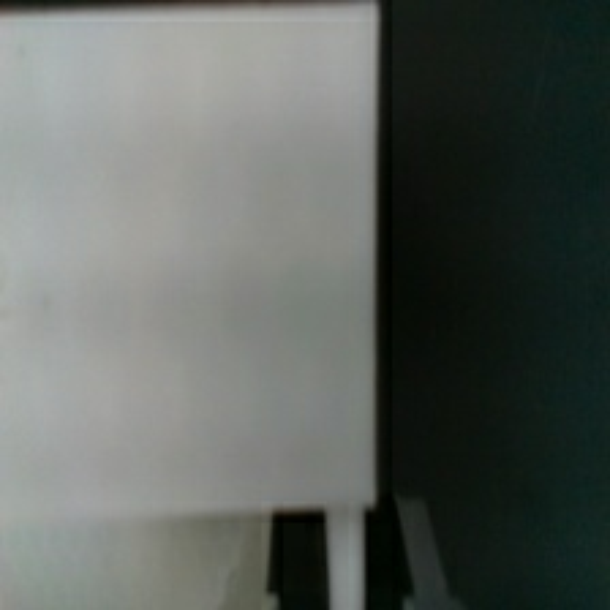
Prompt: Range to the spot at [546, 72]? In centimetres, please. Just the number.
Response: 11.9

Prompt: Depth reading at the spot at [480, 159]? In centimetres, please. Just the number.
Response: 12.6

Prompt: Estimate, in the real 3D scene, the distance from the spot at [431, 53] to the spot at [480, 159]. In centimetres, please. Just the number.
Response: 2.3

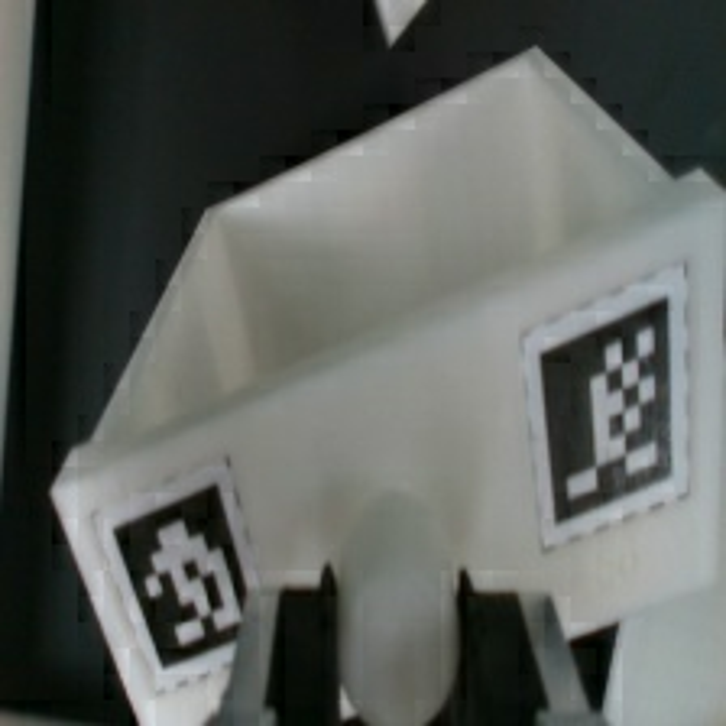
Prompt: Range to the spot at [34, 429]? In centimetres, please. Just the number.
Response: 17.7

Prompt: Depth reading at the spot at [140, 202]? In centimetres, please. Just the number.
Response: 17.6

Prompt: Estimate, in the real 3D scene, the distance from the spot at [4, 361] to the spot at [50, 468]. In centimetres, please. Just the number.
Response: 2.7

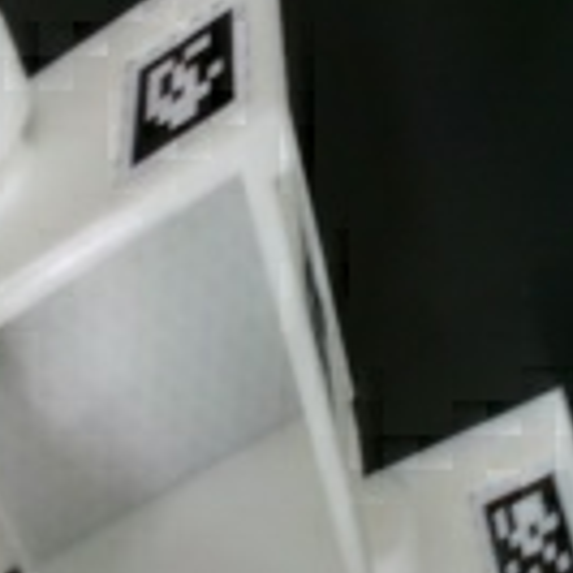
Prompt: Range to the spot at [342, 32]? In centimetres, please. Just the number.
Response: 15.3

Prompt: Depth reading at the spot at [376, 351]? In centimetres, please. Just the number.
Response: 19.0

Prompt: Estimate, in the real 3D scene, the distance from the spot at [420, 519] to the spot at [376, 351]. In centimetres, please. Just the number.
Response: 3.2

